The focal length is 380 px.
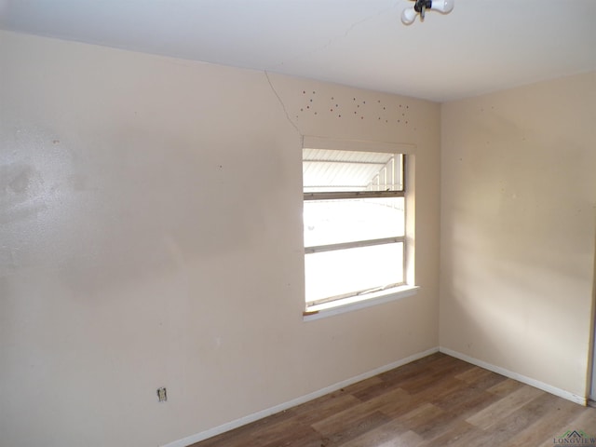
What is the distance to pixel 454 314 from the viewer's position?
3785 millimetres

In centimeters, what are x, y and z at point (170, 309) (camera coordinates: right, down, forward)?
(-81, 55, 239)

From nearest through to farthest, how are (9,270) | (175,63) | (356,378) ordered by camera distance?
(9,270) < (175,63) < (356,378)

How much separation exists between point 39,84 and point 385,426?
9.92 feet

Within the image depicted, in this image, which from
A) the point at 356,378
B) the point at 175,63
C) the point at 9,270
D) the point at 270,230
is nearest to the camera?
the point at 9,270

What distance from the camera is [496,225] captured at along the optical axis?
3379mm

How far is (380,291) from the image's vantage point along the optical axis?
3.51 metres

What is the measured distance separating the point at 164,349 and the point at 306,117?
1908 mm

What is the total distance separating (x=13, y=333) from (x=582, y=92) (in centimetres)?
402

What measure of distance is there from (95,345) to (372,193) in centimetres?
244

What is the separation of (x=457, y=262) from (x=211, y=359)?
2516mm

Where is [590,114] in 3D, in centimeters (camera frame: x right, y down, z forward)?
(217, -81, 278)

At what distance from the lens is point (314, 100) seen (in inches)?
114

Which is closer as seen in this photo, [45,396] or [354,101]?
[45,396]

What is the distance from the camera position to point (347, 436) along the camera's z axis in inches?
102

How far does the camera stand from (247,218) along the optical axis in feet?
8.67

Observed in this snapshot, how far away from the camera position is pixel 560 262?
300cm

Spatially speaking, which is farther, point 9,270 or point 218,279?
point 218,279

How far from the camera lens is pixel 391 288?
361 centimetres

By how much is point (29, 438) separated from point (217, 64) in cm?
242

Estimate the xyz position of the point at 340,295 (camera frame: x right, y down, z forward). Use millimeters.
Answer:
(370, 630, 3287)

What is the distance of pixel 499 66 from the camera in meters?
2.63

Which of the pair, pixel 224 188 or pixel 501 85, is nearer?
pixel 224 188
